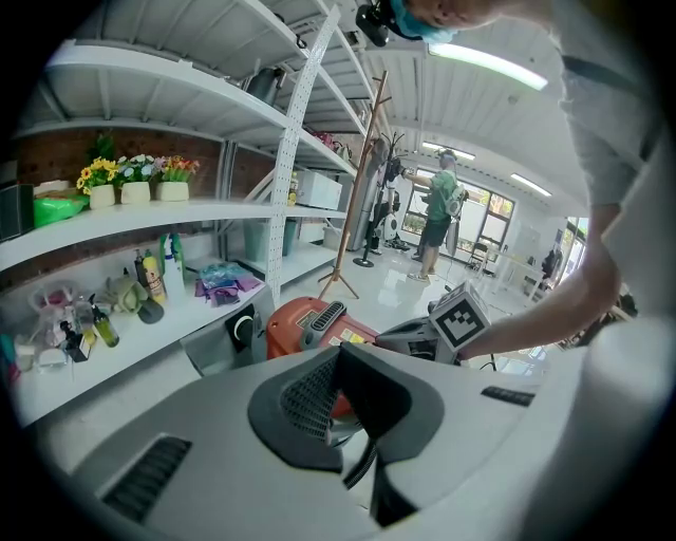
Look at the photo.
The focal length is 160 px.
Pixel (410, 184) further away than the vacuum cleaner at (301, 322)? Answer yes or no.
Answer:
Yes.
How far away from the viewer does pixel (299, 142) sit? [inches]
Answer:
Maybe 30.5 in.
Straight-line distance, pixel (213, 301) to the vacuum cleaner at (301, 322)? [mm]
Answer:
It's about 581 mm.
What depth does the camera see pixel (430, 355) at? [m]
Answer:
About 0.230 m from the camera.
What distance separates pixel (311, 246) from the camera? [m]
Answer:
I'd say 1.735 m.
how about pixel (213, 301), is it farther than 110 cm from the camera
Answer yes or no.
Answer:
No.
